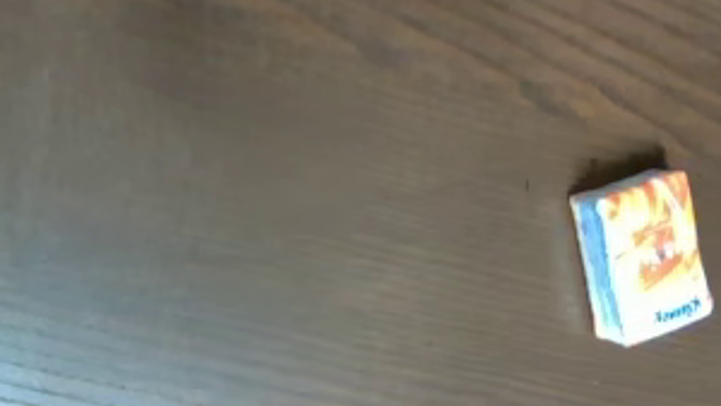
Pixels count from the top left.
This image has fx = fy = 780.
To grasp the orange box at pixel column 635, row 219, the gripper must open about 5.4 centimeters.
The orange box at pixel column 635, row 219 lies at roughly 36.2 centimeters from the camera.
